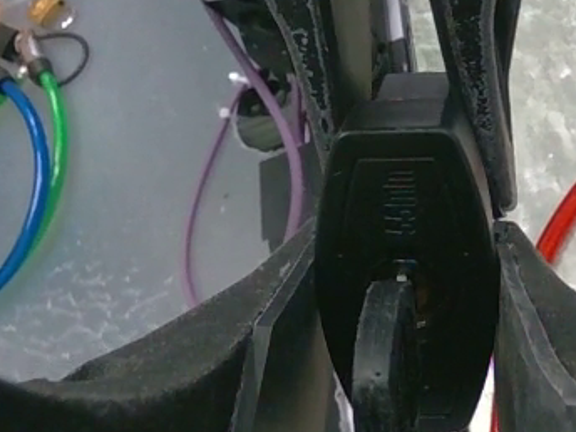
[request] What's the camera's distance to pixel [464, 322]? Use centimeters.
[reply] Around 11.8 centimeters.
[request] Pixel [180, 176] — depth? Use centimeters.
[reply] About 60.7 centimeters from the camera.
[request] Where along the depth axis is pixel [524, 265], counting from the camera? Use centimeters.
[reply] Its depth is about 11.0 centimeters.
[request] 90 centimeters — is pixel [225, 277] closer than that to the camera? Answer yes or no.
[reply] yes
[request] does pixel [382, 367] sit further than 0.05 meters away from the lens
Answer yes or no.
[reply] yes
